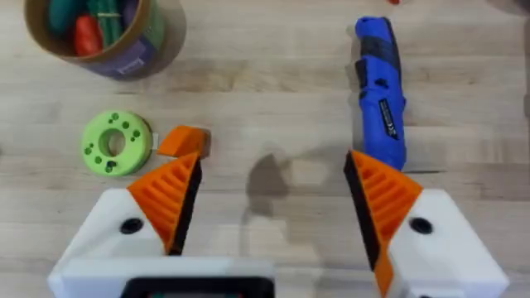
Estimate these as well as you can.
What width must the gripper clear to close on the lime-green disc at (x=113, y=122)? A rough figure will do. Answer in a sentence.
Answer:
I'd estimate 0.09 metres.
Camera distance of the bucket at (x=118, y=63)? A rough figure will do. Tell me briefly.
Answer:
Maybe 0.36 metres.
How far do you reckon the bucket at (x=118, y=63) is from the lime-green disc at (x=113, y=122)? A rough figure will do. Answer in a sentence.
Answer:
That's roughly 0.08 metres.
